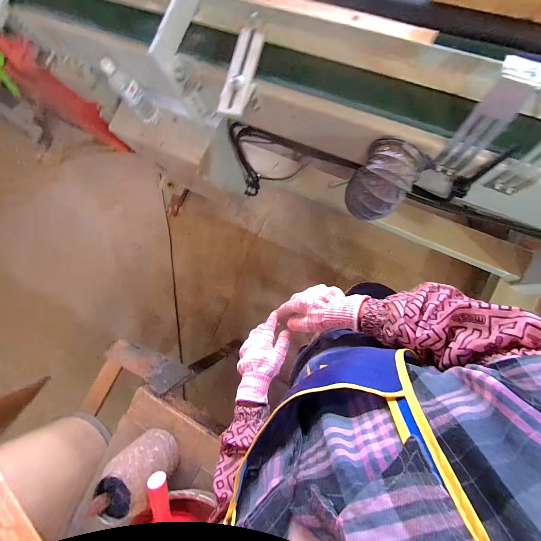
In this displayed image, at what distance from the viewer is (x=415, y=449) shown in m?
0.150

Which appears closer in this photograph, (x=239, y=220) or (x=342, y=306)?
(x=342, y=306)

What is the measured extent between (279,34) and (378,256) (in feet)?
3.329

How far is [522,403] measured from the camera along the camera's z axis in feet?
0.505

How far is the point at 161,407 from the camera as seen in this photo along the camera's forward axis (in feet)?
2.010

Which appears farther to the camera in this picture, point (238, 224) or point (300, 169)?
point (238, 224)

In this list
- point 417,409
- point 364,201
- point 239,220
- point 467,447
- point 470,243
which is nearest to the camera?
point 467,447

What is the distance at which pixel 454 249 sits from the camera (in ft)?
3.813

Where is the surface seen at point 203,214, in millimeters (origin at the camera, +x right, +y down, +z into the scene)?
(-381, -319, 1471)

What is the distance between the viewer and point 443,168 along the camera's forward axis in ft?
1.654

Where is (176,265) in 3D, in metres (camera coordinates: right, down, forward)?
(-0.546, -0.029, 1.493)

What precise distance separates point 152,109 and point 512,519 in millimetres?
1079

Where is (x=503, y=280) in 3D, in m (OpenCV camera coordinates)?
(0.916, 0.039, 1.008)

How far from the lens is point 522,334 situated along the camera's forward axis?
25.4 centimetres

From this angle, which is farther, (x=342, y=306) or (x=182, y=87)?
(x=182, y=87)

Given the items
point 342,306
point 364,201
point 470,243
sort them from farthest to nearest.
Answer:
point 470,243 > point 364,201 > point 342,306

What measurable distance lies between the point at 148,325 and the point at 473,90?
158.7 centimetres

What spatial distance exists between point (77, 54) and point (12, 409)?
1090 mm

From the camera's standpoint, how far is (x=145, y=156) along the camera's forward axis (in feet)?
4.642

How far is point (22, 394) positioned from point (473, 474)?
100.6cm

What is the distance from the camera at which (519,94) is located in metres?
0.356

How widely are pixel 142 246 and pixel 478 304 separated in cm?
156.5

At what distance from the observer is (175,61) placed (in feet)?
1.841
